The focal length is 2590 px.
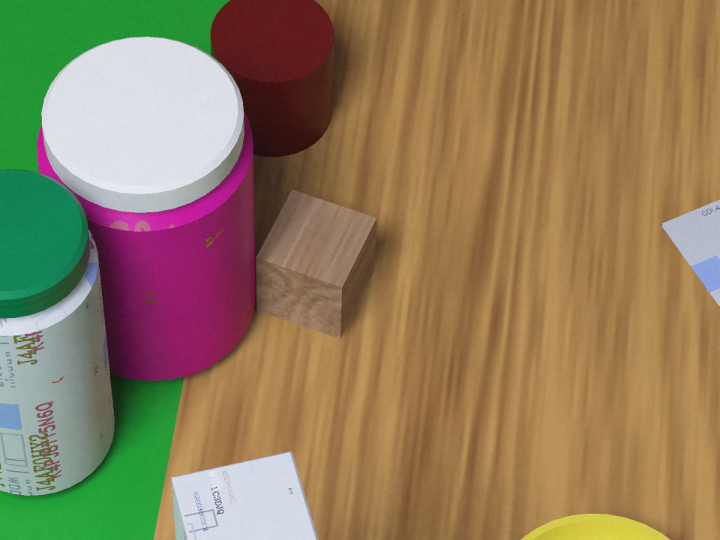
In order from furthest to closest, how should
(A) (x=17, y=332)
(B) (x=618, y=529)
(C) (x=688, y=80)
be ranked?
(C) (x=688, y=80)
(B) (x=618, y=529)
(A) (x=17, y=332)

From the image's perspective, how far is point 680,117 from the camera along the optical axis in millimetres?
1088

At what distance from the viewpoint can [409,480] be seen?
0.983 metres

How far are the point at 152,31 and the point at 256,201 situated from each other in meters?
0.102

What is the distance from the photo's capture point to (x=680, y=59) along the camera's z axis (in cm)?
110.7

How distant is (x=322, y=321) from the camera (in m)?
1.014

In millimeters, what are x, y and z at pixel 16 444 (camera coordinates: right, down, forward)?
(-125, 63, 939)

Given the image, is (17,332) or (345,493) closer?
(17,332)

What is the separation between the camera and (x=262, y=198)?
3.473ft

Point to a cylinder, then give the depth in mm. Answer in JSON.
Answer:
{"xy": [278, 69], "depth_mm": 1035}

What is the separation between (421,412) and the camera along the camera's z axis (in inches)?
39.39

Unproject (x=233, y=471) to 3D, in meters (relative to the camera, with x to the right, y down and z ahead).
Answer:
(-0.038, 0.061, 0.778)

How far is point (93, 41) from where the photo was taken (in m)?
1.105

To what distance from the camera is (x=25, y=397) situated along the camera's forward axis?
0.913 m

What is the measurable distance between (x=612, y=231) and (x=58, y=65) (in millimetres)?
245

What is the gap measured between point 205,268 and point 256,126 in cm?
12.2

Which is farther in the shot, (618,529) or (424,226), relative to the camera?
(424,226)

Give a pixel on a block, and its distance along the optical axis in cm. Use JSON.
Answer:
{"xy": [316, 264], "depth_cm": 99.6}

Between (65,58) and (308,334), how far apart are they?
6.87 inches
